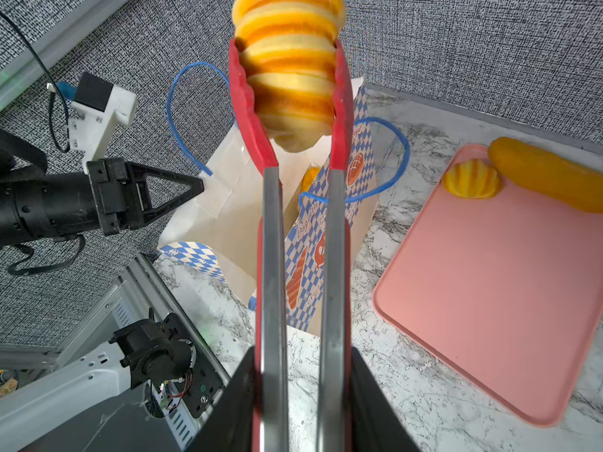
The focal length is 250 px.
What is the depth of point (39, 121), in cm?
44.5
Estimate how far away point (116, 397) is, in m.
0.519
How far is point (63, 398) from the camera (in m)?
0.327
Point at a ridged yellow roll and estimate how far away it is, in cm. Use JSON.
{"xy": [471, 179], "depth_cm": 44.9}
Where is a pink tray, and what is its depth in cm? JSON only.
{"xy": [493, 286], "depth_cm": 40.7}
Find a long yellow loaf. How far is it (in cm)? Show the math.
Position in the image: (536, 170)
Opposite edges: (557, 198), (571, 162)
Apparent size = √((571 - 557)² + (198 - 162)²) = 39 px
True size ≈ 6.0 cm
Distance = focal length × true size / apparent size = 250 × 6.0 / 39 = 38.5 cm
